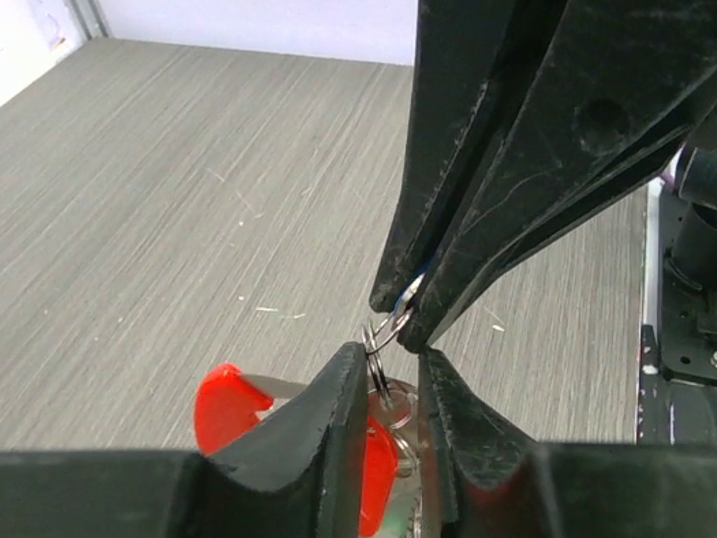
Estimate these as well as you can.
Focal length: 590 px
What's the camera-distance offset of the spot at (392, 89) beyond the spot at (631, 52)?
Answer:
57.8 centimetres
Give me the depth of the spot at (92, 176).
Answer:
59.0 centimetres
Please report the distance between the lens and the spot at (83, 407).
Answer:
40.3 centimetres
Distance of the spot at (469, 191) from the lens?
Answer:
10.9 centimetres
Where along the depth axis is the spot at (368, 370), counting from the camera?
Answer:
13.7 centimetres
What's the distance from my viewpoint to the spot at (689, 314)?
Answer:
39.0 centimetres
So how far is the spot at (689, 314) from the spot at (83, 407)?
Answer:
41.6 centimetres
